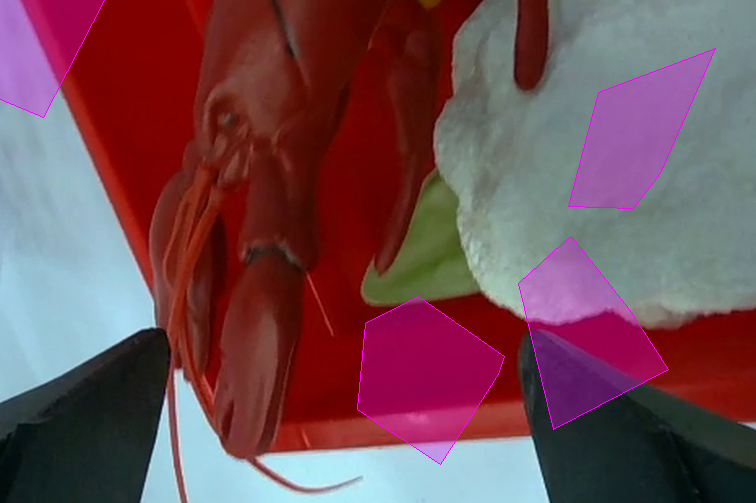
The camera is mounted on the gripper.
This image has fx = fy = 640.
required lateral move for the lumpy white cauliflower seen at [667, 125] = right
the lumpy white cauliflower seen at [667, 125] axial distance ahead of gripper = 3.4 cm
